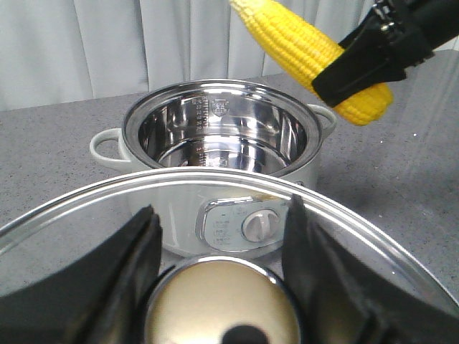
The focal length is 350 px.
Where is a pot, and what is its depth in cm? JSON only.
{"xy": [244, 125], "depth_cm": 52.2}
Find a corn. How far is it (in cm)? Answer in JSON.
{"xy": [302, 49], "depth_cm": 30.9}
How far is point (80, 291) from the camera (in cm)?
6.9
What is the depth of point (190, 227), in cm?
35.7
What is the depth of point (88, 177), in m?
0.533
